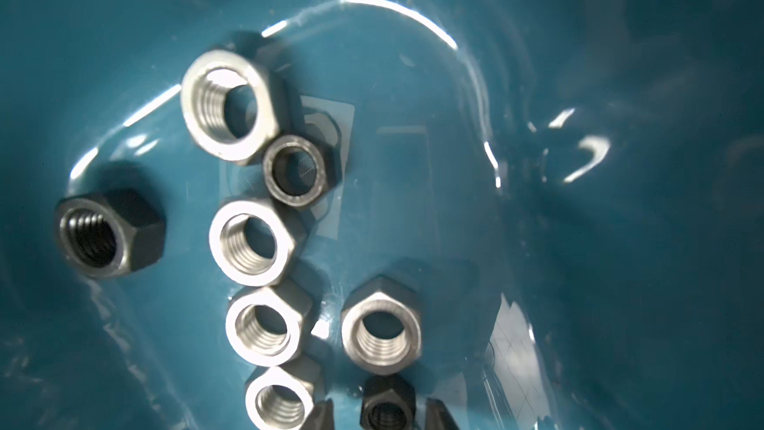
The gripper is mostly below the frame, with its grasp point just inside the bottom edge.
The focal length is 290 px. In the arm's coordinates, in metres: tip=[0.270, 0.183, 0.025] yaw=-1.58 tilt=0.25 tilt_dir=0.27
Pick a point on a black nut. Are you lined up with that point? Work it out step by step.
Black nut: at (387, 414)
Where the gripper would land: (383, 415)
Gap right in the image ≈ 0.002 m
Gap up in the image ≈ -0.001 m
Image right, in the arm's axes = (cos(yaw), sin(yaw)) = (cos(-1.58), sin(-1.58)) = (-0.009, -1.000)
Image up, in the arm's axes = (-sin(yaw), cos(yaw)) = (1.000, -0.009)
Move = gap right × image right + gap up × image up = 0.002 × (-0.009, -1.000) + (-0.001) × (1.000, -0.009) = (-0.001, -0.002) m
Target = tip + move = (0.270, 0.183) + (-0.001, -0.002) = (0.269, 0.181) m
Distance to move = √((-0.001)² + (-0.002)²) = 0.002 m
Lined up (within 0.02 m)? 0.002 < 0.02, so yes
